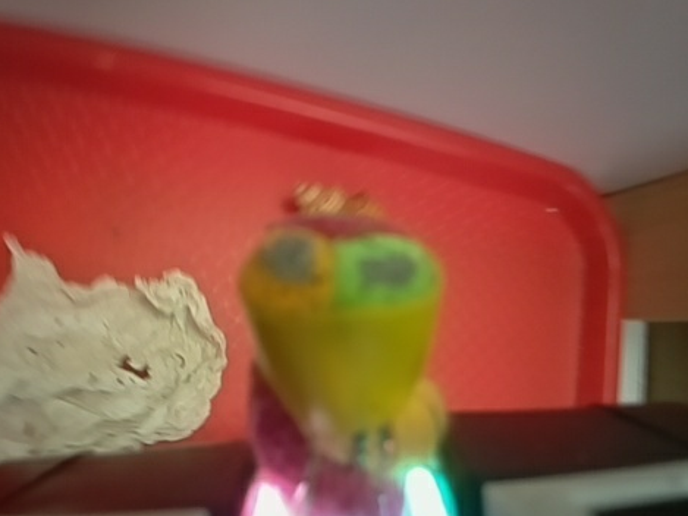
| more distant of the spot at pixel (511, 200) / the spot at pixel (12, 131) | The spot at pixel (511, 200) |
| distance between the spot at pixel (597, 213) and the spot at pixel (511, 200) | 0.049 metres |
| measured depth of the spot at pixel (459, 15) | 0.168 metres |
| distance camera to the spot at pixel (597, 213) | 0.263 metres |
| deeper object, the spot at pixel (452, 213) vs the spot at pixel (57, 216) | The spot at pixel (452, 213) |
